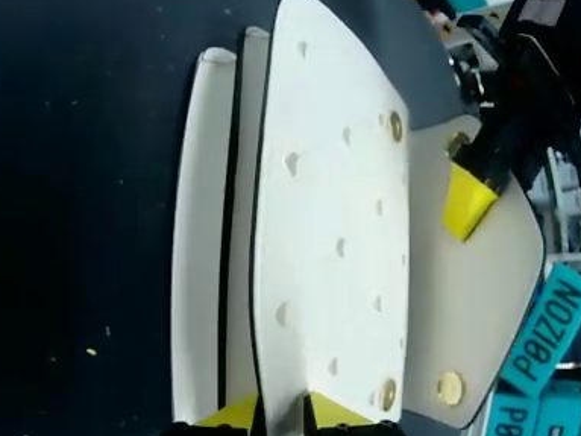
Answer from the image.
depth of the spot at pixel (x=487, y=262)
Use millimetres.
147 millimetres.
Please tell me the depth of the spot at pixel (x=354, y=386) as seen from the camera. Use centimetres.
12.7 centimetres.
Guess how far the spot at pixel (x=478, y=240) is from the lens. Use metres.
0.155 metres.
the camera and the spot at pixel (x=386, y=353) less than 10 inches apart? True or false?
True.
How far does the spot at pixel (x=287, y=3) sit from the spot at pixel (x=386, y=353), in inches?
6.6 inches.
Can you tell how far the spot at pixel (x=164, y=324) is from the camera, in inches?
4.7 inches.
